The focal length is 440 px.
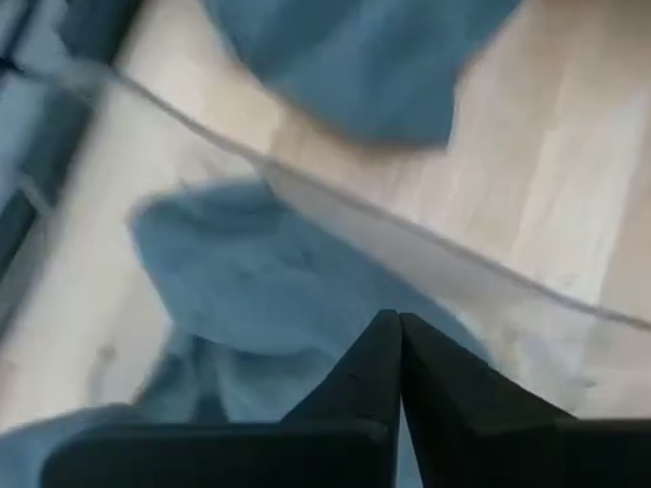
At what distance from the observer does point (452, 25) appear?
21.8cm

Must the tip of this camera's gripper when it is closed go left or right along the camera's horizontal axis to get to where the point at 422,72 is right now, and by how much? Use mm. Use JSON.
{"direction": "right", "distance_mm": 32}

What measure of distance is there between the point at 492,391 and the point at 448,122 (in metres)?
0.193

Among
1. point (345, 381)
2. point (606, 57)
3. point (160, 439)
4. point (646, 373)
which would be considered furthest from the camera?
point (606, 57)

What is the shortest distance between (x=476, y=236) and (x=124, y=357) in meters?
0.203

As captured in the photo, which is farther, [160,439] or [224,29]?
[224,29]

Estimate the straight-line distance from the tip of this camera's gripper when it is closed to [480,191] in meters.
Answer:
0.145

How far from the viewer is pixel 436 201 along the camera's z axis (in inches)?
9.12

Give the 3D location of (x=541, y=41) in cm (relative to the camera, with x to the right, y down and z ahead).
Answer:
(12.0, -11.2, 23.6)

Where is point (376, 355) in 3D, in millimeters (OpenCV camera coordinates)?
(9, 20, 79)

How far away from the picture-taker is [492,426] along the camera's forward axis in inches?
2.09

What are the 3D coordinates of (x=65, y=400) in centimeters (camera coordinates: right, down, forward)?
(-14.4, 8.7, 25.0)

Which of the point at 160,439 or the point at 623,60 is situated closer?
the point at 160,439

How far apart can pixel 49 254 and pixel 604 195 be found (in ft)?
1.018

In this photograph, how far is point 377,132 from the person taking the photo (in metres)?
0.222

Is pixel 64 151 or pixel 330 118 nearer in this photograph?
pixel 330 118

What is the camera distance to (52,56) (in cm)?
27.2

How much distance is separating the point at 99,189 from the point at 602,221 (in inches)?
11.07

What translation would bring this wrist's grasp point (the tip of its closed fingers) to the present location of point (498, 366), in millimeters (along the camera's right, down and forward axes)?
(69, 41, 104)

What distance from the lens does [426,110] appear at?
22.5 centimetres

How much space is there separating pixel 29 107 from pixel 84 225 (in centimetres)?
7.9

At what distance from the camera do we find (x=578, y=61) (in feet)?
0.755

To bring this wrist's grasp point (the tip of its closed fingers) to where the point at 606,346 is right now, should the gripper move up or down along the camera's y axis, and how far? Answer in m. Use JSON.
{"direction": "down", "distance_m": 0.030}

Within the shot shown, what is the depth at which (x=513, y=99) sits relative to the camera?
0.765 feet

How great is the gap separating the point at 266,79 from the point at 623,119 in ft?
0.637

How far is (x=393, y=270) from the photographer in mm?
229

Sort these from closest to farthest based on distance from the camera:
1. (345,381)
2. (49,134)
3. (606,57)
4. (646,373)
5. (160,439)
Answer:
1. (160,439)
2. (345,381)
3. (646,373)
4. (606,57)
5. (49,134)
